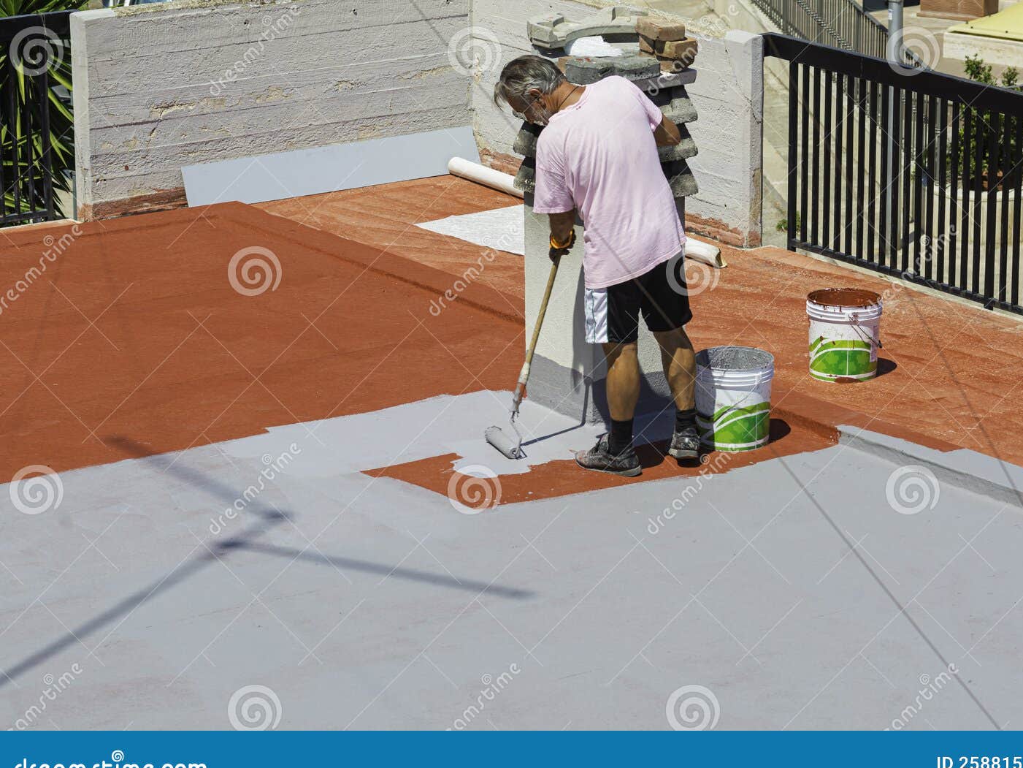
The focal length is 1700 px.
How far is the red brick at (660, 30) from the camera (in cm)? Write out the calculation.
Endpoints: (635, 25), (686, 35)
Physical size ≈ 28.0 cm
Apparent size = √((686 − 635)² + (35 − 25)²) = 52 px
Depth = focal length × physical size ÷ apparent size = 1700 × 28.0 ÷ 52 = 915.4 cm
